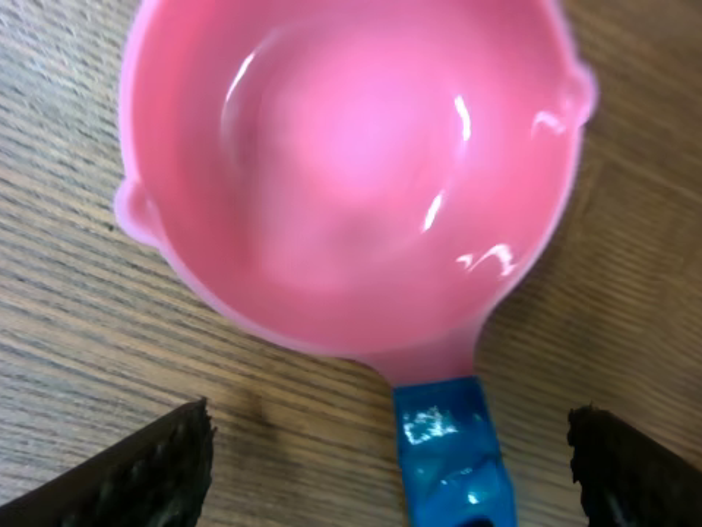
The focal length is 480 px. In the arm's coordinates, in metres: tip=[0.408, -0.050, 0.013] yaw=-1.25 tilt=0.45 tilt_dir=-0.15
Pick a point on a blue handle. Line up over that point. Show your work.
Blue handle: pixel (455, 477)
Spot straight below the gripper: (379, 395)
Gap right in the image ≈ 0.012 m
Gap up in the image ≈ -0.011 m
Image right, in the arm's axes = (cos(yaw), sin(yaw)) = (cos(-1.25), sin(-1.25)) = (0.315, -0.949)
Image up, in the arm's axes = (-sin(yaw), cos(yaw)) = (0.949, 0.315)
Move = gap right × image right + gap up × image up = 0.012 × (0.315, -0.949) + (-0.011) × (0.949, 0.315) = (-0.007, -0.015) m
Target = tip + move = (0.408, -0.050) + (-0.007, -0.015) = (0.401, -0.065) m
Distance to move = √((-0.007)² + (-0.015)²) = 0.017 m
Lined up to begin with (within 0.02 m)? 0.017 < 0.02, so yes
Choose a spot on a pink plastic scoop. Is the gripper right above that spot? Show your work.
Pink plastic scoop: pixel (351, 129)
Spot straight below the gripper: (379, 395)
Gap right in the image ≈ -0.008 m
Gap up in the image ≈ 0.062 m
Image right, in the arm's axes = (cos(yaw), sin(yaw)) = (cos(-1.25), sin(-1.25)) = (0.315, -0.949)
Image up, in the arm's axes = (-sin(yaw), cos(yaw)) = (0.949, 0.315)
Move = gap right × image right + gap up × image up = -0.008 × (0.315, -0.949) + 0.062 × (0.949, 0.315) = (0.056, 0.027) m
Target = tip + move = (0.408, -0.050) + (0.056, 0.027) = (0.464, -0.023) m
Distance to move = √(0.056² + 0.027²) = 0.062 m
Lined up (within 0.02 m)? 0.062 ≥ 0.02, so no
